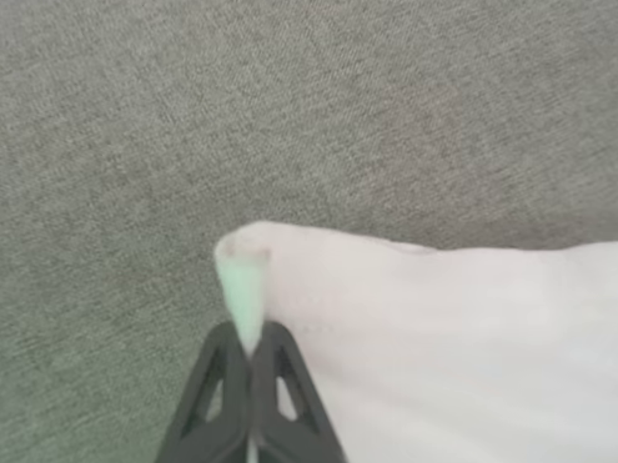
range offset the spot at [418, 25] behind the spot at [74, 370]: 1.1 in.
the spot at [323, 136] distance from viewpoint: 5.9 in.
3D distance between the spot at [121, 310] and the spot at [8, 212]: 1.4 in.
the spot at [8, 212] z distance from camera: 5.3 in.
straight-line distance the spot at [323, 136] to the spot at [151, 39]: 1.9 in.
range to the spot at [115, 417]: 5.1 in.
